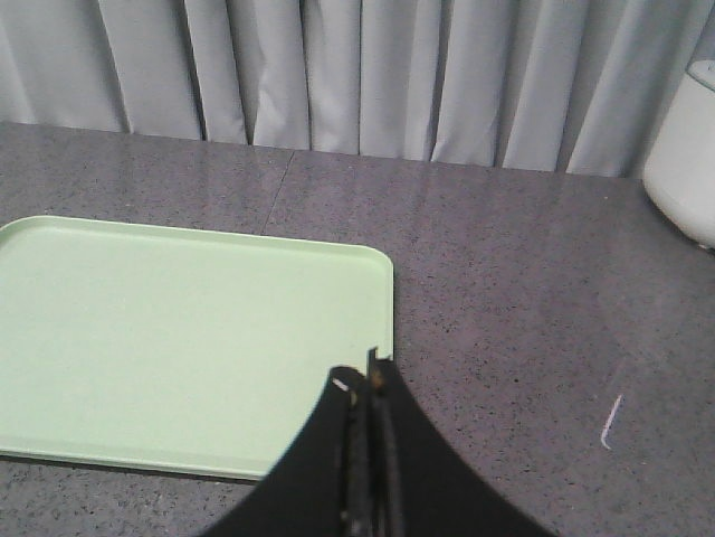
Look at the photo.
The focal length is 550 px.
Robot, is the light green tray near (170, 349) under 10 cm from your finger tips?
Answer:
nope
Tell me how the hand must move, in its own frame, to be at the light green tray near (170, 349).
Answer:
left: 14.5 cm, down: 14.4 cm and forward: 27.1 cm
